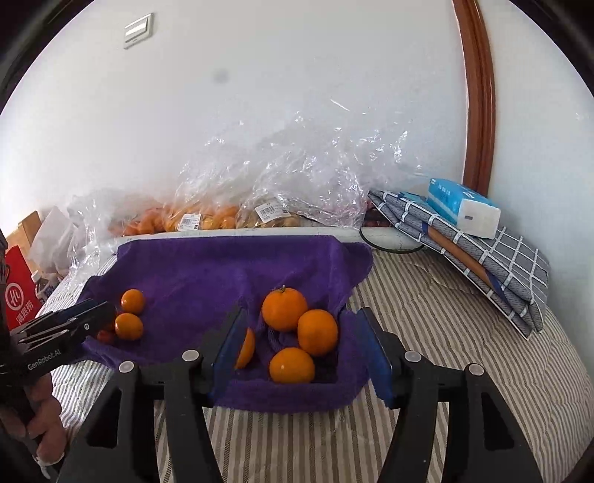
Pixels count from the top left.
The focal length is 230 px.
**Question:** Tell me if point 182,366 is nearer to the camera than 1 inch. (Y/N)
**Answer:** N

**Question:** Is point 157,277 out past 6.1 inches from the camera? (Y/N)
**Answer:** Y

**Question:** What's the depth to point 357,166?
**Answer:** About 11.3 inches

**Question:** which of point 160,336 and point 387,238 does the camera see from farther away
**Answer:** Point 387,238

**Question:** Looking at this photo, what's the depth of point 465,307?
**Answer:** About 8.6 inches

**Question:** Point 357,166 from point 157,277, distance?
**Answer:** About 12.7 inches

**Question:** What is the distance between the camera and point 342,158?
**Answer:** About 11.9 inches

